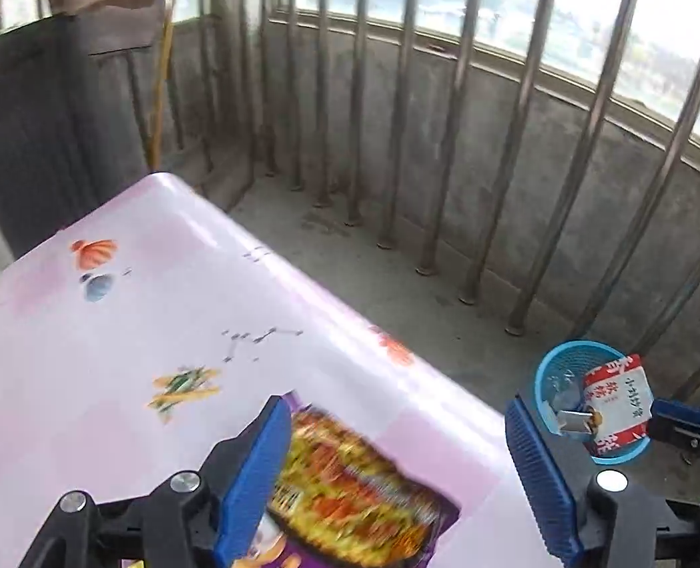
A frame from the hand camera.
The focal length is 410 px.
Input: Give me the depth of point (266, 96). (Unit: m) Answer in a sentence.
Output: Relative to the camera, point (266, 96) sits at a depth of 1.325 m.
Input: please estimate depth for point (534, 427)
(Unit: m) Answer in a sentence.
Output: Point (534, 427) is at a depth of 0.088 m.
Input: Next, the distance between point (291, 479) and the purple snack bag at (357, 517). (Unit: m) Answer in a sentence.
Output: The direct distance between point (291, 479) and the purple snack bag at (357, 517) works out to 0.054 m.
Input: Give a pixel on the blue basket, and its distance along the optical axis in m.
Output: (550, 367), 0.659 m
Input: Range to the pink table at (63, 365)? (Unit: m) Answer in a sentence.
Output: Measured from the camera, the pink table at (63, 365) is 0.344 m away.
